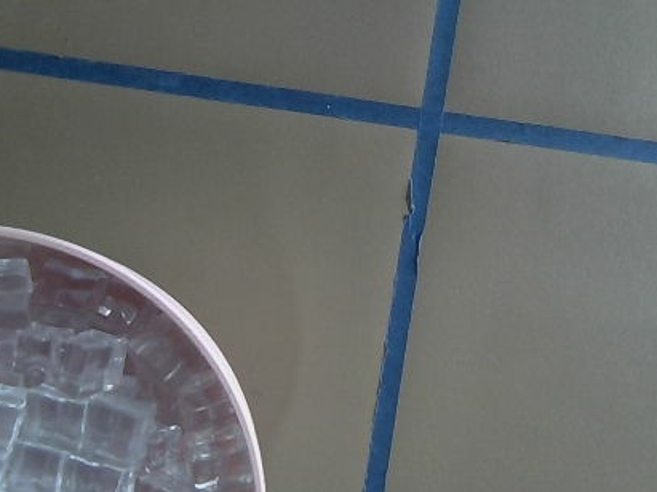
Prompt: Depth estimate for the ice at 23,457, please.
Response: 30 cm

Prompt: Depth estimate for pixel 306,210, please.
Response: 35 cm

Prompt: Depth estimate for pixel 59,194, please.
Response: 35 cm

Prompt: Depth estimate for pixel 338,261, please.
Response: 35 cm

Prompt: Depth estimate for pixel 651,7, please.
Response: 34 cm

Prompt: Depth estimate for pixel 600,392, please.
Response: 35 cm

